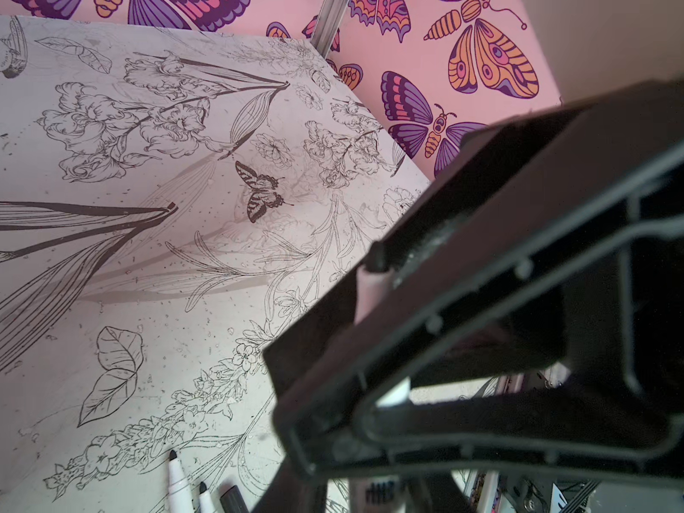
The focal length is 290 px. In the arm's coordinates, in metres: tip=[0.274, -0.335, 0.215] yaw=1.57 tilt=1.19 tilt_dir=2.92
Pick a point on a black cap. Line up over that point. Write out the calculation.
Black cap: at (232, 497)
Spot straight below the gripper: (239, 464)
Error right in the picture ≈ -0.002 m
Error up in the picture ≈ -0.020 m
Picture right, in the arm's axes = (cos(yaw), sin(yaw)) = (cos(1.57), sin(1.57)) = (0.001, 1.000)
Picture up, in the arm's axes = (-sin(yaw), cos(yaw)) = (-1.000, 0.001)
Move = error right × picture right + error up × picture up = -0.002 × (0.001, 1.000) + (-0.020) × (-1.000, 0.001) = (0.020, -0.002) m
Goal = tip + move = (0.274, -0.335) + (0.020, -0.002) = (0.294, -0.337) m
Distance to move = √(0.020² + (-0.002)²) = 0.02010 m
Lined up to begin with (within 0.02 m)? 0.02010 ≥ 0.02, so no
